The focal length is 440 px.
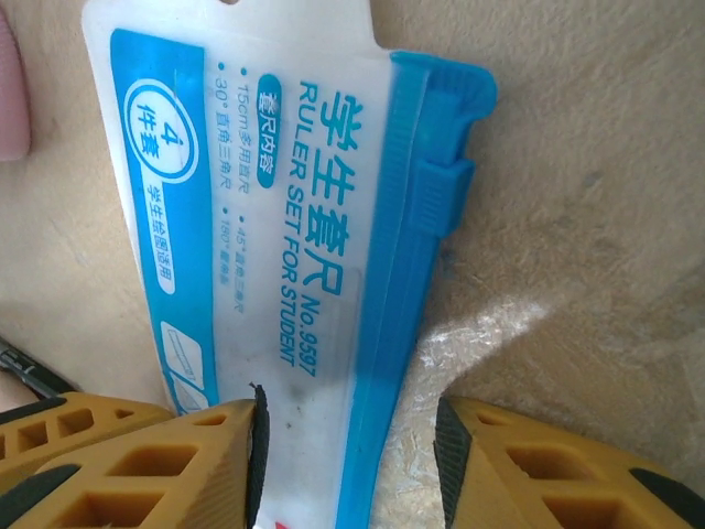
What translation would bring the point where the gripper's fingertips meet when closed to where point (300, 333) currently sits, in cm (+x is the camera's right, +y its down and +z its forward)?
(-1.2, -1.8, 0.2)

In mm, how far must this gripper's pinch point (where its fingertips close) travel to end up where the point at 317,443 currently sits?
26

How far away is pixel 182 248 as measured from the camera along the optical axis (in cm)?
10.4

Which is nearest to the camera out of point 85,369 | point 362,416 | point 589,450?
point 589,450

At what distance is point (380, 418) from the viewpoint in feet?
0.317

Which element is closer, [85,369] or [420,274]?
[420,274]

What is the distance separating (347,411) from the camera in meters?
0.101

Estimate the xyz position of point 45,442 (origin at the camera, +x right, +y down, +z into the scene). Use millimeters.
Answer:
(-103, 61, 146)

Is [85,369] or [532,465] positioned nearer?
[532,465]

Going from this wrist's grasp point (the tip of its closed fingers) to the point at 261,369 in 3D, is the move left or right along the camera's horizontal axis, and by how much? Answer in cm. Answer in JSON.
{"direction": "left", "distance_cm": 2.3}

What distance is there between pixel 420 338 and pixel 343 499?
0.215 feet

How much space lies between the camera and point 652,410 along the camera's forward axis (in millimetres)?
68

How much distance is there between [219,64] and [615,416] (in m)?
0.090

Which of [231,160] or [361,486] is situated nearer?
[231,160]

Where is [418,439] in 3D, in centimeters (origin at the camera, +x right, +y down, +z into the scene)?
(1.6, 4.1, 10.0)

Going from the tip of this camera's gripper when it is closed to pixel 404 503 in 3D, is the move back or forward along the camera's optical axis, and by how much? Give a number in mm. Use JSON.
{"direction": "forward", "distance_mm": 21}

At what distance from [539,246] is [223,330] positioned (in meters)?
0.079

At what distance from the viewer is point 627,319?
0.064m

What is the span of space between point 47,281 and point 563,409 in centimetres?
18.0

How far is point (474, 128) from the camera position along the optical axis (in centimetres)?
6.2

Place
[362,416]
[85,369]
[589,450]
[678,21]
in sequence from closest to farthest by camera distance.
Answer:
1. [678,21]
2. [589,450]
3. [362,416]
4. [85,369]

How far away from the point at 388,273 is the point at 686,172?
44 mm

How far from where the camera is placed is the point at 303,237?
0.083m

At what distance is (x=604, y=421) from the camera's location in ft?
0.241

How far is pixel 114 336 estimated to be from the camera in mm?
159

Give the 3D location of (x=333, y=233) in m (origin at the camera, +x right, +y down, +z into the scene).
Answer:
(-0.003, -0.005, 0.079)
